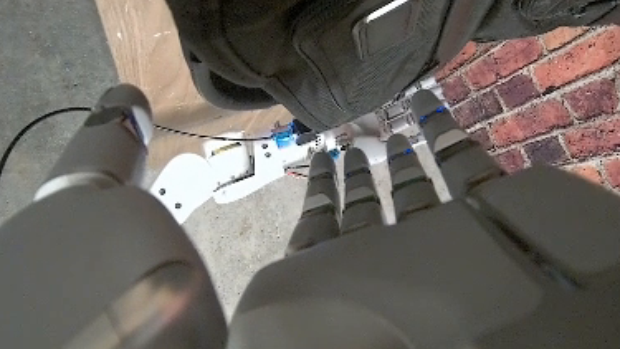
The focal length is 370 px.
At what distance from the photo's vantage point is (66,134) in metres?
0.796

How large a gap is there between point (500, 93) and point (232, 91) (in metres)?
0.816

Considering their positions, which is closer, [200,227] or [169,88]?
[169,88]

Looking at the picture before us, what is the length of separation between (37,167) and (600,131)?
1131mm

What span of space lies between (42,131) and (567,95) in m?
1.092

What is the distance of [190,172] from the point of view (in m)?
0.461

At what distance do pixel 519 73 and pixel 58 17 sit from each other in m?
1.049

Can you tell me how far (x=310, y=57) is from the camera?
0.589ft

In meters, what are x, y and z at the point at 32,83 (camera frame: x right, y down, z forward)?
(-0.608, -0.184, 0.785)

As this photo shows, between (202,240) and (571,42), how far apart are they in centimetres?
82.7

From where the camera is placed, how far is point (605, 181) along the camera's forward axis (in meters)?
0.731

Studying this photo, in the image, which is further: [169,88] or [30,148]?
[30,148]

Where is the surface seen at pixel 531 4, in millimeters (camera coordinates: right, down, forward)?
(146, -104, 237)

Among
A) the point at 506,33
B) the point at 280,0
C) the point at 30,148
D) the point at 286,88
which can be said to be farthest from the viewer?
the point at 30,148

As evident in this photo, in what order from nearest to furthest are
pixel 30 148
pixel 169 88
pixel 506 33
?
pixel 506 33
pixel 169 88
pixel 30 148

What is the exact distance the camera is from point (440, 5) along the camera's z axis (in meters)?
0.194

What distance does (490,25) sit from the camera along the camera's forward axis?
283mm

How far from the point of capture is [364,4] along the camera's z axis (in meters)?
0.147

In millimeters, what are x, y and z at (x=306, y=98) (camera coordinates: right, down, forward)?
(-2, -48, 247)

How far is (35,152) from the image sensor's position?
772 millimetres

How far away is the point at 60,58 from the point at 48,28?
2.74 inches

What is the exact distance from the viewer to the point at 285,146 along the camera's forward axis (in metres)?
0.523

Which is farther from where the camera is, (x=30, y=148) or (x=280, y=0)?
(x=30, y=148)
